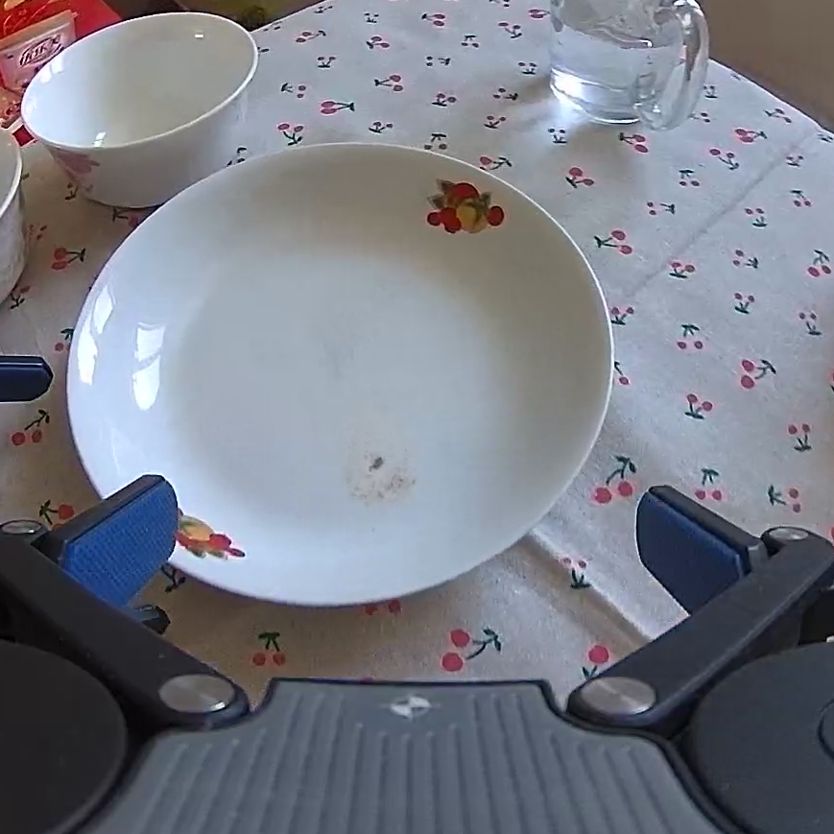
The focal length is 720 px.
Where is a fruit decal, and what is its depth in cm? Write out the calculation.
Position in the image: (463, 206)
Opposite edges: (430, 205), (503, 210)
Apparent span = √((503 - 430)² + (210 - 205)²) = 73 px
Actual span ≈ 2.9 cm
Depth = focal length × actual span / apparent span = 720 × 2.9 / 73 = 28.6 cm
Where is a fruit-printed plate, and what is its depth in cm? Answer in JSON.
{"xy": [356, 349], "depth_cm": 26.3}
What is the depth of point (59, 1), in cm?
50.6
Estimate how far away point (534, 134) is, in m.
0.34
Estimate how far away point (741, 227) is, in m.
0.30
